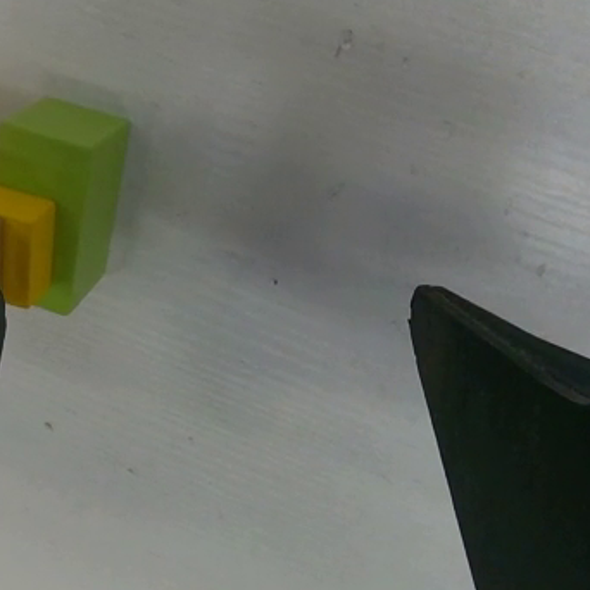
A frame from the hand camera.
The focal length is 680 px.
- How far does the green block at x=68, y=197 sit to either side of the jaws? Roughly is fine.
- 3 centimetres left
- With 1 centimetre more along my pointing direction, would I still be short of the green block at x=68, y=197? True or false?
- true
